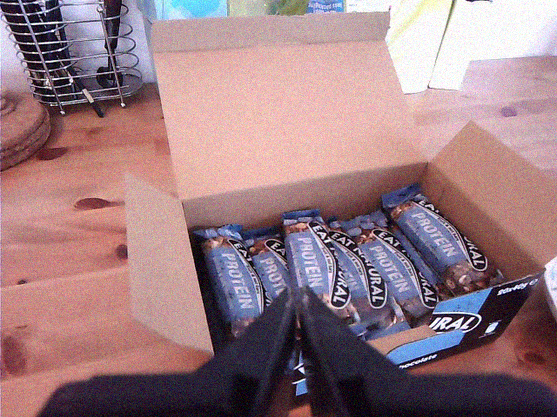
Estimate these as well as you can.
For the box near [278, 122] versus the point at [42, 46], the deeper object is the point at [42, 46].
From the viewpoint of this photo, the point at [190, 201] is 31.2 cm away.
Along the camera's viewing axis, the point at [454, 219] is 34.7 cm out.
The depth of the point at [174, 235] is 26.7 cm.
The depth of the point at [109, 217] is 41.8 cm.
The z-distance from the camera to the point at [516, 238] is 29.1 cm.
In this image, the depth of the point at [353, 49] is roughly 39.0 cm.
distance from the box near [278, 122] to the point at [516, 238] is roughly 21.0 cm
